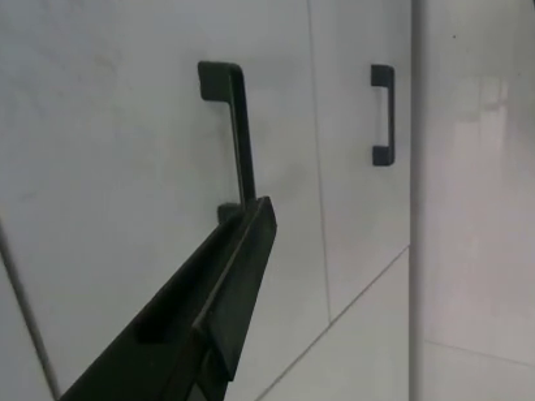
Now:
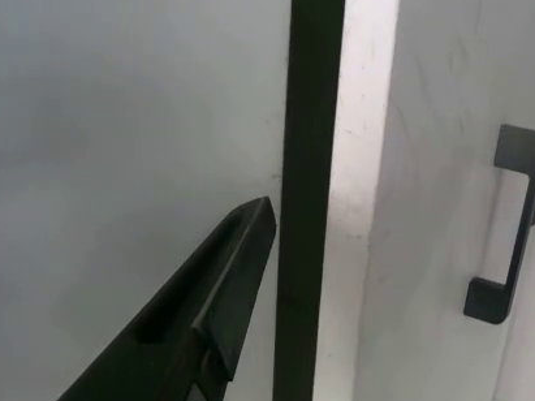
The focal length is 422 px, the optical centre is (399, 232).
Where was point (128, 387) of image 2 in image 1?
on the gripper
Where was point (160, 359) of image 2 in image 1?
on the gripper
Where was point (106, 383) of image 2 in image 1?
on the gripper
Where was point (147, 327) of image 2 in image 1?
on the gripper
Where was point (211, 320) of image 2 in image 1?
on the gripper
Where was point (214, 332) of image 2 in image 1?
on the gripper
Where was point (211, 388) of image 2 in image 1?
on the gripper
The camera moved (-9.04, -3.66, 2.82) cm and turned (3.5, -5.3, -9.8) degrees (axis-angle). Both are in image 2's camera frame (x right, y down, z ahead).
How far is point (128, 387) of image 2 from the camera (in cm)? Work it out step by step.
Match in image 1: it moves with the camera, so can't triangulate
Depth ≈ 6.7 cm
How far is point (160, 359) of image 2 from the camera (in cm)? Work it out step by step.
Match in image 1: it moves with the camera, so can't triangulate
Depth ≈ 7.1 cm
